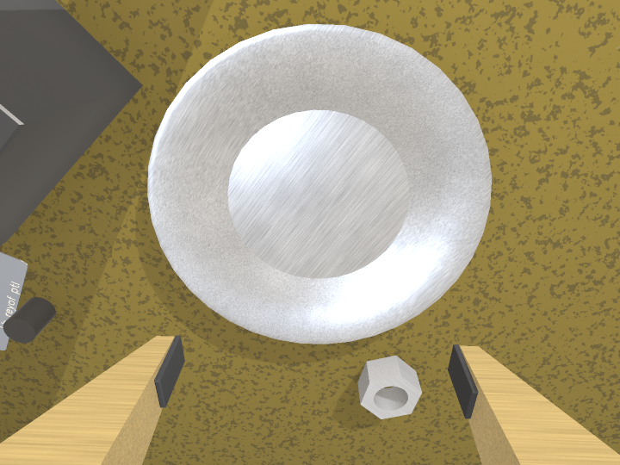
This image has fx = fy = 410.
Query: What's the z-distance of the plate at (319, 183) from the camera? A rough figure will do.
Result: 23 centimeters.
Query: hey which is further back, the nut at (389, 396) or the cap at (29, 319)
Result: The nut.
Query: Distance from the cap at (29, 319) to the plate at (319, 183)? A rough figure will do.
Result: 21 centimeters.
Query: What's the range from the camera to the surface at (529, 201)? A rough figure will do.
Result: 24 centimeters.
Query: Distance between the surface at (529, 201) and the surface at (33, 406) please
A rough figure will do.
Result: 40 centimeters.
